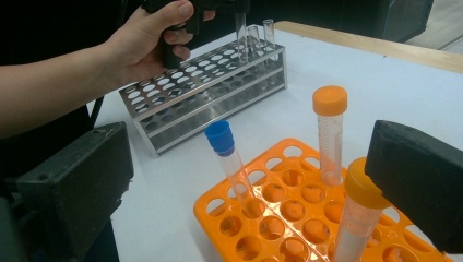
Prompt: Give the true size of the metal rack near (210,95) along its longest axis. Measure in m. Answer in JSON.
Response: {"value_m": 0.238}

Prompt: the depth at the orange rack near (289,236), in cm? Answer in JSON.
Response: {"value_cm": 16.8}

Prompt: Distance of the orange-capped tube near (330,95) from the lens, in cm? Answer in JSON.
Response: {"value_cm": 14.8}

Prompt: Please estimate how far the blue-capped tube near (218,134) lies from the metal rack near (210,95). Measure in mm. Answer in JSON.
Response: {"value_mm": 214}

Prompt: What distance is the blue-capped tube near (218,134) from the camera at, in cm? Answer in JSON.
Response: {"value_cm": 14.3}

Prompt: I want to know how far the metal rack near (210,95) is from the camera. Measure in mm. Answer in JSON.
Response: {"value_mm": 348}

